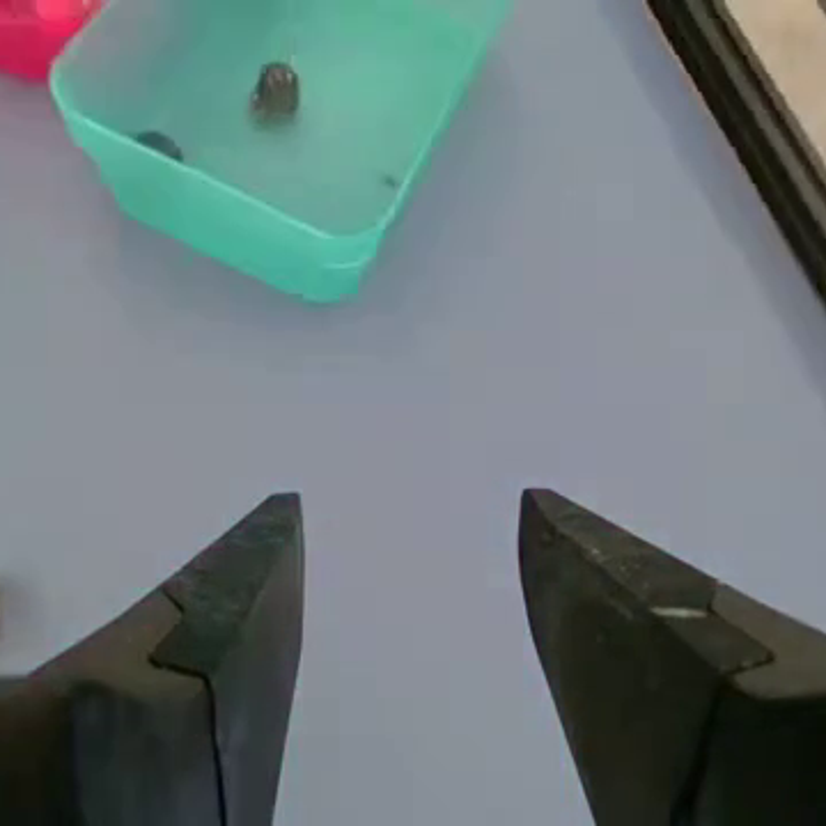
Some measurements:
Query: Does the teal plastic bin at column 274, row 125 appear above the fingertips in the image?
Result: yes
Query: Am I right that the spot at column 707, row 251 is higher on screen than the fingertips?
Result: yes
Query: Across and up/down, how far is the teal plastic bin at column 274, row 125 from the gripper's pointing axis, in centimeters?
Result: left: 3.8 / up: 6.0
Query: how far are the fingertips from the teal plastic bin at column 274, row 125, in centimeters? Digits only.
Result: 26.4
